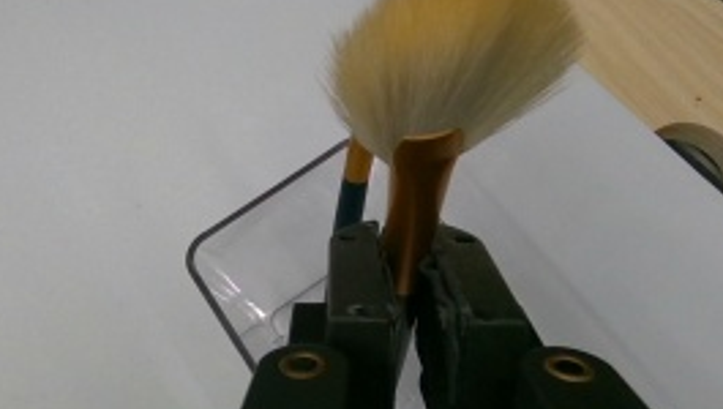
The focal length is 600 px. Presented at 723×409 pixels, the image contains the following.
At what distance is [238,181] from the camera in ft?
0.895

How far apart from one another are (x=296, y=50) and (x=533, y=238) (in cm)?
14.6

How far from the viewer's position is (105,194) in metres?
0.274

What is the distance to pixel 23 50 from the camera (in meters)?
0.308

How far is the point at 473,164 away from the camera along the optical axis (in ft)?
0.897

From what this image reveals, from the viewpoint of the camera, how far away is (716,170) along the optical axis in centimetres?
29.1

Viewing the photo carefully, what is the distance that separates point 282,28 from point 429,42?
0.780ft

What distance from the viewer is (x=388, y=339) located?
0.076m

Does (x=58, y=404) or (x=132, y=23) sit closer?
(x=58, y=404)

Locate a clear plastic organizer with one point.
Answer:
(233, 263)

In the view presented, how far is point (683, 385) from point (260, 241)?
0.591ft

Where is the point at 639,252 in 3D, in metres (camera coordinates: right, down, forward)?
(0.118, 0.021, 0.255)

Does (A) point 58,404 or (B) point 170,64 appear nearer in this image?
(A) point 58,404

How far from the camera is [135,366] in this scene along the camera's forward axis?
0.803 feet

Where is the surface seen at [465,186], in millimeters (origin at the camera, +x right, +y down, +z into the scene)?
(46, -8, 270)

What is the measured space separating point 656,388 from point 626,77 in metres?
0.159

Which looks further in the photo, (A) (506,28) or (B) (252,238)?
(B) (252,238)

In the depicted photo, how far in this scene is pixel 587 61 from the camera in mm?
316
